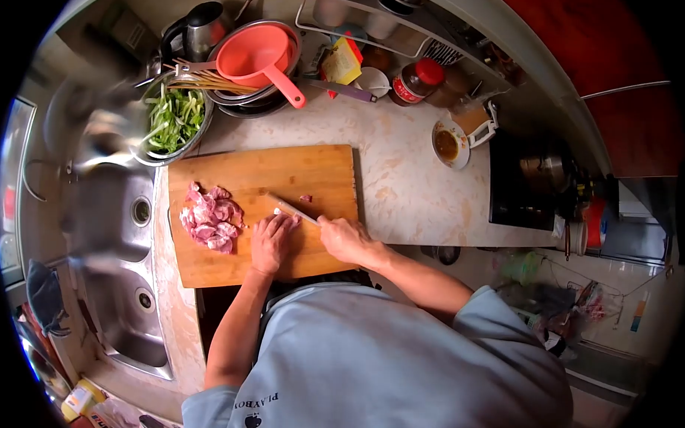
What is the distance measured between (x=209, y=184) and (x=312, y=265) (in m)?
0.306

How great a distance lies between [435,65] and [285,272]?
0.617 m

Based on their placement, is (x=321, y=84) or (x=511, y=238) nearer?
(x=321, y=84)

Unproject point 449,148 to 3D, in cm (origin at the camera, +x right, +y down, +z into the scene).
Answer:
(32.7, -20.3, 62.8)

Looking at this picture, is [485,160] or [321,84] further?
[485,160]

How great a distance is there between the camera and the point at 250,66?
0.431 m

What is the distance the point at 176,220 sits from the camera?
0.438 metres

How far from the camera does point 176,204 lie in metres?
0.438

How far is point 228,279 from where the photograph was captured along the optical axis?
1.543ft

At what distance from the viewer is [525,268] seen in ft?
3.361

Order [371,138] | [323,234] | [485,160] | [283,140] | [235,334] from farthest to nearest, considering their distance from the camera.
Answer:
[485,160], [371,138], [283,140], [323,234], [235,334]

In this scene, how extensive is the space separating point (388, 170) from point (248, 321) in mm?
487

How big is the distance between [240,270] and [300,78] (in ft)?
1.716

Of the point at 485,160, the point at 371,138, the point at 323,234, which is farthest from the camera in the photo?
the point at 485,160

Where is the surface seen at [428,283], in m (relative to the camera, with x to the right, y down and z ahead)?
(0.146, 0.118, 0.359)

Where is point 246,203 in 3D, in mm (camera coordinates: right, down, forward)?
(-215, -22, 479)

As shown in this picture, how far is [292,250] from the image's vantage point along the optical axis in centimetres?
49.6

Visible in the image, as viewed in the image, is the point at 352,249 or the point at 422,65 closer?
the point at 352,249

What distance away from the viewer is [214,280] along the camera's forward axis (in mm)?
471

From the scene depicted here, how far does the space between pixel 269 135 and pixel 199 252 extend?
1.067 feet

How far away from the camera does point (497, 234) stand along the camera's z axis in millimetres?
674

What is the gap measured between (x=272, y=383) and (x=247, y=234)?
1.114ft

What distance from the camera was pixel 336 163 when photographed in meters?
0.522
